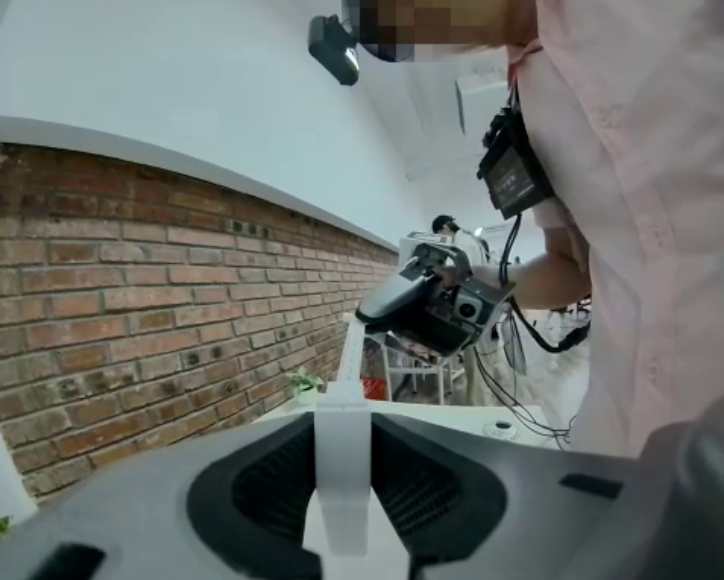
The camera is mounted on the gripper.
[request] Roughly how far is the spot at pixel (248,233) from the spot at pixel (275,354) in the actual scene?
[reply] 46.3 cm or so.
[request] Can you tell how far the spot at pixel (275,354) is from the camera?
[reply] 79.3 cm from the camera.
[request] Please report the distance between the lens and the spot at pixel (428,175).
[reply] Approximately 360.4 cm.
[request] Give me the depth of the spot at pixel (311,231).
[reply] 114.4 cm from the camera.
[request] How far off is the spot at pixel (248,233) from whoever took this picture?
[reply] Somewhere near 76.0 cm.
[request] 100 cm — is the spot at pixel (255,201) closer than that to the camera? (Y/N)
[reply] Y.
